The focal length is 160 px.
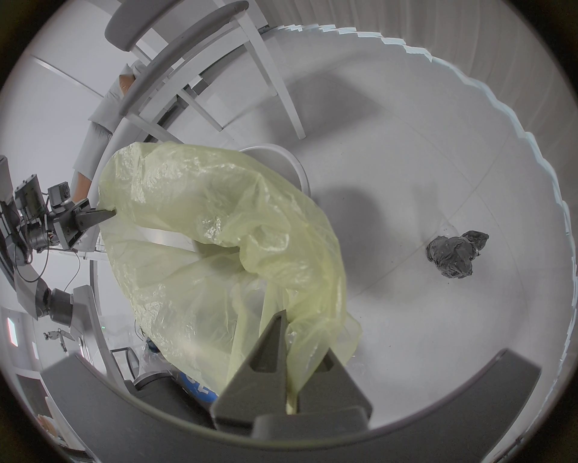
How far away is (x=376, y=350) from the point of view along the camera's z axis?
30.8cm

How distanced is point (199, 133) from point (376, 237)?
1.08 meters

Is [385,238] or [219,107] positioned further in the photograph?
[219,107]

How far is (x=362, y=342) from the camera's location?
1.065ft

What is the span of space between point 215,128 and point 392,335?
108.5 cm

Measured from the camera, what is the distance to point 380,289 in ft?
1.12

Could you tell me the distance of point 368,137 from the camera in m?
0.42

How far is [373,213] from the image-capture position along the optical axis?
14.96 inches

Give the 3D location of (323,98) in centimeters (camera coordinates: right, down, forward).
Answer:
(14.0, -54.0, 50.9)

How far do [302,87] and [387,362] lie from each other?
1067 millimetres

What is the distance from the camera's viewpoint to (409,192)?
35.2 cm

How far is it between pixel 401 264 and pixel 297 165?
34.1 cm

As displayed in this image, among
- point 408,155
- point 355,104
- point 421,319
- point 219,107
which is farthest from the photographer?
point 219,107

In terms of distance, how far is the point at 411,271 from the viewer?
1.051ft

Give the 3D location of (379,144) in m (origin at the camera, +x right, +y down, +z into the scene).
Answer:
(0.279, -0.267, 0.401)

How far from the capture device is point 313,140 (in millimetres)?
484

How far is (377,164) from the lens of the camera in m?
0.40

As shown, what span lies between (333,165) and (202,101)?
1.27 meters

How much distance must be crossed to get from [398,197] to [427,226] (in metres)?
0.11

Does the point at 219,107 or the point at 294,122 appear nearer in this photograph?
the point at 294,122

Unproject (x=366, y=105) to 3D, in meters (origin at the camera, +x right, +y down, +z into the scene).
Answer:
(0.284, -0.462, 0.438)

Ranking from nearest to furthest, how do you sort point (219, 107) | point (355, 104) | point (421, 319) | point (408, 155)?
point (421, 319), point (408, 155), point (355, 104), point (219, 107)

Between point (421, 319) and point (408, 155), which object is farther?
point (408, 155)
